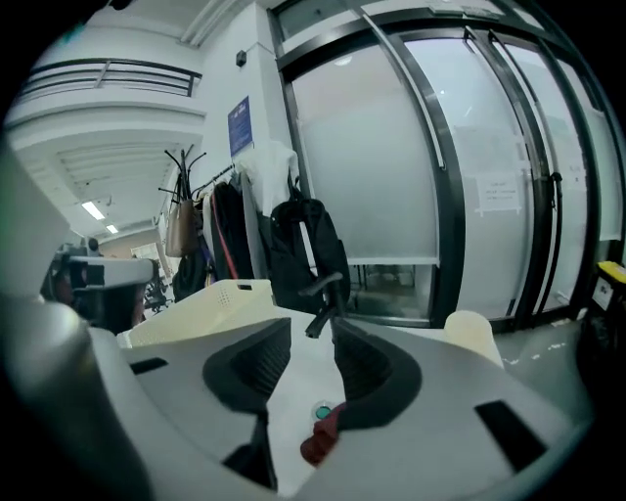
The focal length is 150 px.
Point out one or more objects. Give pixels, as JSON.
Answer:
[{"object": "red towel", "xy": [318, 441]}]

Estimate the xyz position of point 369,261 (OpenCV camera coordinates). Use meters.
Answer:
(0.426, 0.094, 1.060)

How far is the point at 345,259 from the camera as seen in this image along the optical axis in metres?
0.604

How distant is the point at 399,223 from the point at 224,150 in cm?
151.7

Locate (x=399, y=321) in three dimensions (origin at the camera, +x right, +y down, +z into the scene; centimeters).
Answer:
(79.8, 66.0, 115.7)

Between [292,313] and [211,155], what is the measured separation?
64.25 inches

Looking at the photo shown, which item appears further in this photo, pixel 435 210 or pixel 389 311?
pixel 389 311

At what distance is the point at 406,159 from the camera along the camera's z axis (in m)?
0.753

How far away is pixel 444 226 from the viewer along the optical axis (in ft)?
2.332

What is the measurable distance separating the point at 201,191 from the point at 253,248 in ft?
2.847

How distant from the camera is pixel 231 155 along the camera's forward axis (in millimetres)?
1004

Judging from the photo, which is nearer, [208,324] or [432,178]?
[208,324]

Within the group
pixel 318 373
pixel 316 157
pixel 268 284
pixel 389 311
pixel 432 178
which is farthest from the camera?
pixel 389 311

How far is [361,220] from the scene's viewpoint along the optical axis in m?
1.021

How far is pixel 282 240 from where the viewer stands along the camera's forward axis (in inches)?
22.60

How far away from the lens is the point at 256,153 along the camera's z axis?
2.366 feet

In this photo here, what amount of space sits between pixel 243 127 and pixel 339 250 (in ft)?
3.814

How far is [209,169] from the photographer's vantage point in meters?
1.219
